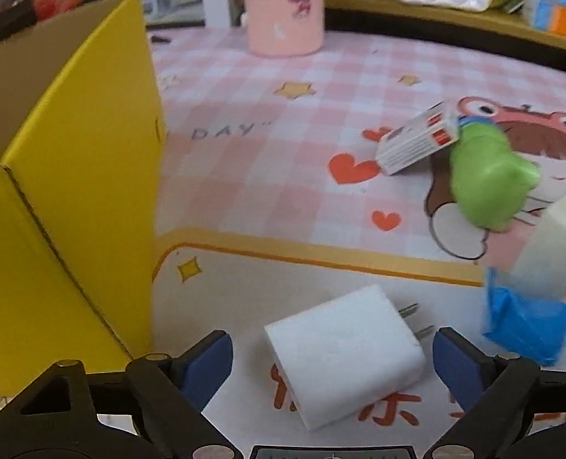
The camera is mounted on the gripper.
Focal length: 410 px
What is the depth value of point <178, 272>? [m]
0.210
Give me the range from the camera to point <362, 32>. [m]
0.478
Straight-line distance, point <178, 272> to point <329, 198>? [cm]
9.8
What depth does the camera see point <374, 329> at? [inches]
5.8
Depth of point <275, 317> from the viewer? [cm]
18.7
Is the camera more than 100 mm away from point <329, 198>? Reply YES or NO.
YES
